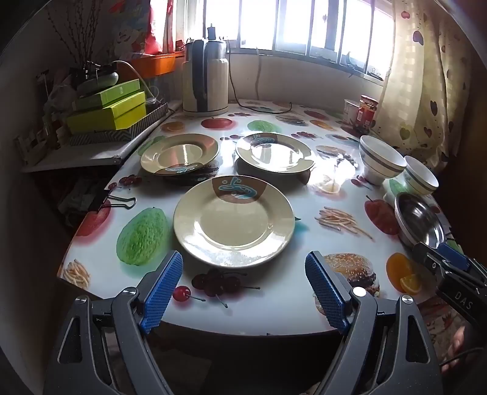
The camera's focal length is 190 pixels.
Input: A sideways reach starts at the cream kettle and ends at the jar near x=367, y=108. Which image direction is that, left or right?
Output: Right.
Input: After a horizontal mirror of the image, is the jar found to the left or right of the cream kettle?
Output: Left.
